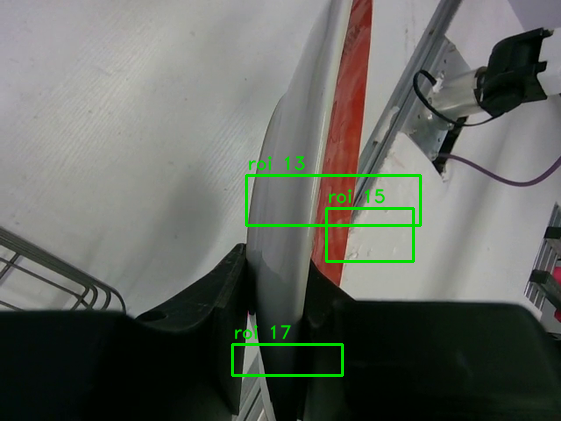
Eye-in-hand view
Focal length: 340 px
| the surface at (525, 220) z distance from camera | 72.6 cm |
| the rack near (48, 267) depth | 30.8 cm |
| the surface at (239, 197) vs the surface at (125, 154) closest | the surface at (125, 154) |
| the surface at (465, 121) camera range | 60.5 cm |
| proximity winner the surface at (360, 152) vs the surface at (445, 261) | the surface at (360, 152) |
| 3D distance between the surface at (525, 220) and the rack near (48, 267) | 84.4 cm |
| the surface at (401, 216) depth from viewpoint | 52.7 cm |
